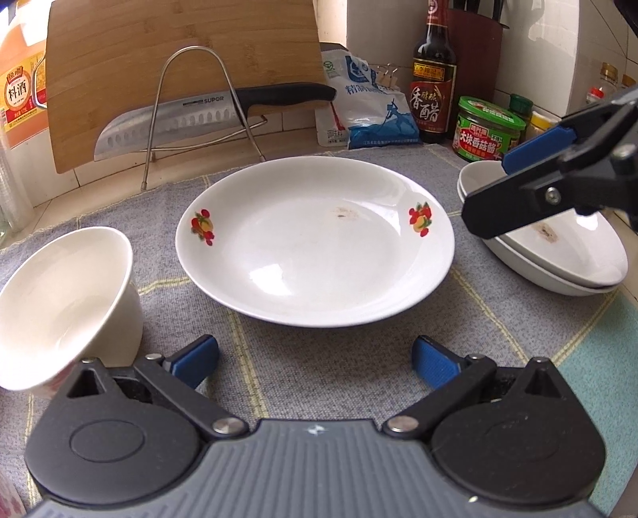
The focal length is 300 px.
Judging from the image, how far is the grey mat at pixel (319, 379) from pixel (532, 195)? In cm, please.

12.1

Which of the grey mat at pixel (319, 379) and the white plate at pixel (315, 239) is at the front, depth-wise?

grey mat

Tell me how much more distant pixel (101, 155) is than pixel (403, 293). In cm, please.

9.2

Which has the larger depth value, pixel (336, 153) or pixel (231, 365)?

pixel (336, 153)

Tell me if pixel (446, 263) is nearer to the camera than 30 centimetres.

Yes

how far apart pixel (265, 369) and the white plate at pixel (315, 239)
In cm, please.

10.3

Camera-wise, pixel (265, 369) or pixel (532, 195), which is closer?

pixel (532, 195)

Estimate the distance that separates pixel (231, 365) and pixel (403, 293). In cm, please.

10.0

